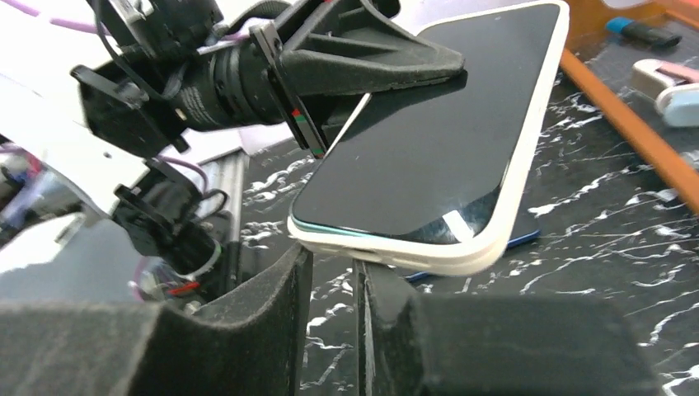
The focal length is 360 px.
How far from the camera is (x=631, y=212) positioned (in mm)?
331

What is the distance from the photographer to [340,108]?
0.619 feet

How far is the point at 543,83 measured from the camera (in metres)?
0.12

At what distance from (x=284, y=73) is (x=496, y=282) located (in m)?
0.26

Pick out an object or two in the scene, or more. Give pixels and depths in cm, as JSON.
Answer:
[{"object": "dark screen", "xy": [413, 149], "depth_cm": 12.2}, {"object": "cream case", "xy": [494, 238], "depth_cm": 8.6}]

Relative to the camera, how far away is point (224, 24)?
229mm

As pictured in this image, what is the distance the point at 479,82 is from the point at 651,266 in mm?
269

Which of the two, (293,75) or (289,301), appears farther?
(293,75)

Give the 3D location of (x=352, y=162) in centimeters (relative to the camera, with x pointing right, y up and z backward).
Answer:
(0.1, 1.4, -13.1)

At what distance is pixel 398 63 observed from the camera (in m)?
0.16

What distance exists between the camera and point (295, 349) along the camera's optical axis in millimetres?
112

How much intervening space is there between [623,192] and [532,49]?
297 millimetres

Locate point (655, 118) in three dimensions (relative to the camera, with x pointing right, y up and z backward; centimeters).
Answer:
(33.8, 9.2, -39.1)

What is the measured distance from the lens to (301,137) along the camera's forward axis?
0.20 meters

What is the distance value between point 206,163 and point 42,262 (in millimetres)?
337

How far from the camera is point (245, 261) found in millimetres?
459

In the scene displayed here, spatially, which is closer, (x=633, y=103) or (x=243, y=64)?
(x=243, y=64)

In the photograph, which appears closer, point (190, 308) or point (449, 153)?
point (449, 153)
